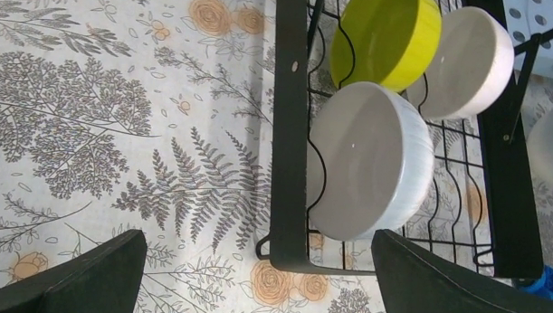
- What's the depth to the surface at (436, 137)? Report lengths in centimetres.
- 46.3 cm
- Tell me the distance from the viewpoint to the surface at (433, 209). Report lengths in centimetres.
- 42.8 cm
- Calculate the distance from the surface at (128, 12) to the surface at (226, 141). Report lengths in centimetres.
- 13.0 cm
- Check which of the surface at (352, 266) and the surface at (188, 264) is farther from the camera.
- The surface at (352, 266)
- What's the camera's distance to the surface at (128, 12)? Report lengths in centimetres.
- 31.8 cm
